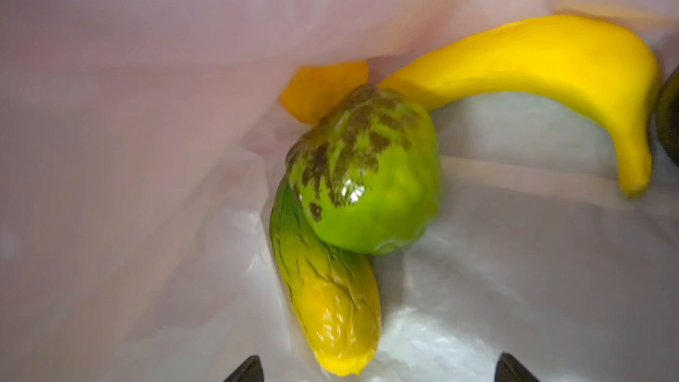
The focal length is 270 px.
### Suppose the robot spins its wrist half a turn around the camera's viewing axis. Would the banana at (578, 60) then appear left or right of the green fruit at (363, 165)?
left

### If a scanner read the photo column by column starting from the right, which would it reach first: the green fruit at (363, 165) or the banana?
the banana

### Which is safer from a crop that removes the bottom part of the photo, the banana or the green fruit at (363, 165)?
the banana

